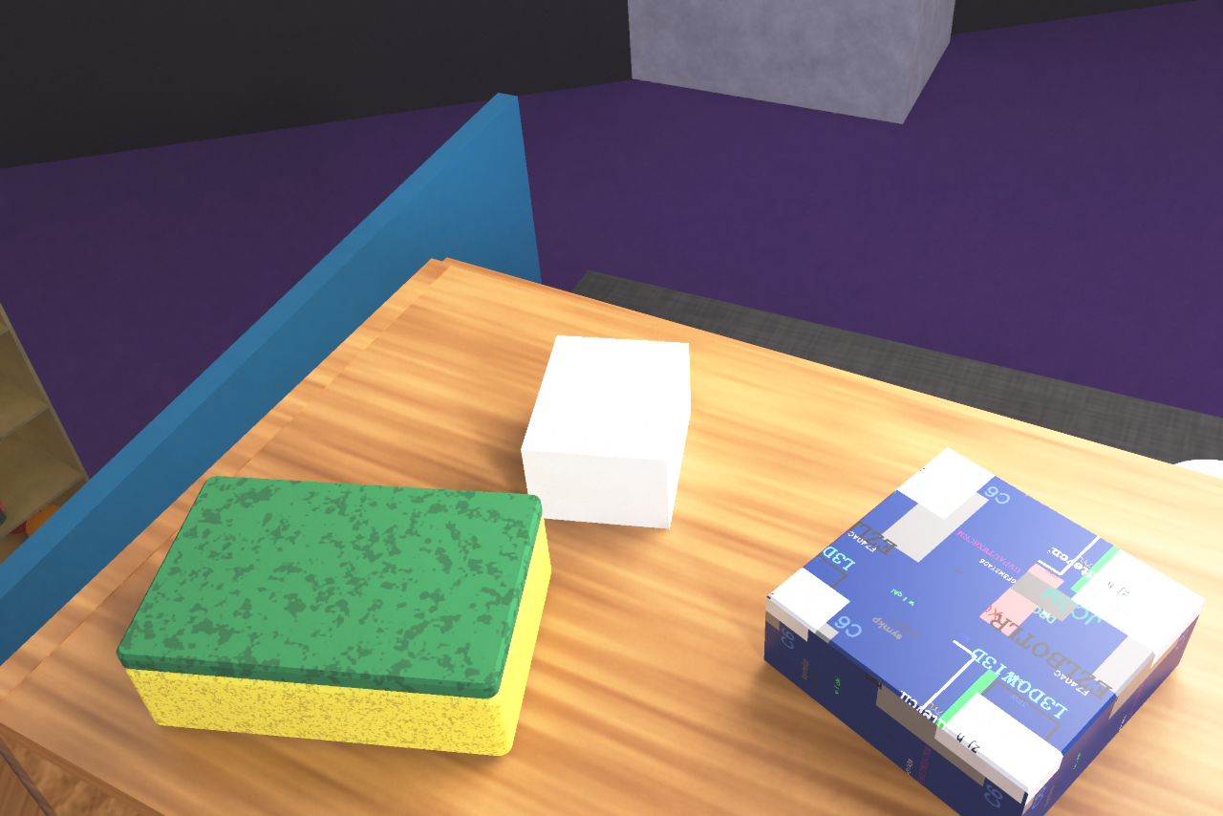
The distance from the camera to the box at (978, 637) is 0.295m.
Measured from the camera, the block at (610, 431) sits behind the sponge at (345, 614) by 0.048m.
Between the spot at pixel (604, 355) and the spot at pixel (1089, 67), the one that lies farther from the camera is the spot at pixel (1089, 67).
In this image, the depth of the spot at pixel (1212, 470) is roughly 0.734m.
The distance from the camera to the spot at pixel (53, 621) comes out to 0.353m.
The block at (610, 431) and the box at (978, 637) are 0.118m apart.
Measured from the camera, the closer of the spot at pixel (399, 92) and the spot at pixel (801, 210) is the spot at pixel (801, 210).
